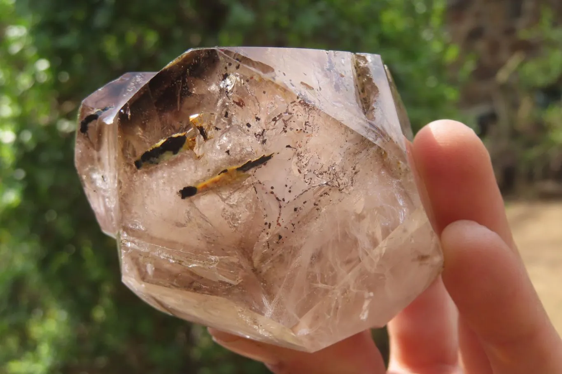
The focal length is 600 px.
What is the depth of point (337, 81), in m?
0.12
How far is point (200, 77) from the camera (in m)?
0.11
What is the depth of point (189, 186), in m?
0.12
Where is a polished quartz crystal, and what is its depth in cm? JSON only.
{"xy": [261, 191], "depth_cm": 11.5}
